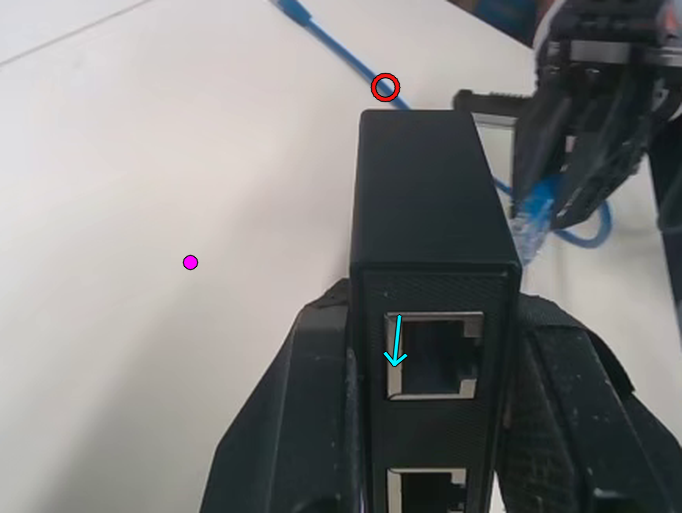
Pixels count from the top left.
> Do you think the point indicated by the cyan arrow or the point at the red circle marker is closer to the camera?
Out of the point indicated by the cyan arrow and the point at the red circle marker, closest to the camera is the point indicated by the cyan arrow.
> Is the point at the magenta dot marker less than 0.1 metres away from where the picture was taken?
nope
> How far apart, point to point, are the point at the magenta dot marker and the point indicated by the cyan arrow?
The distance of the point at the magenta dot marker from the point indicated by the cyan arrow is about 0.186 metres.
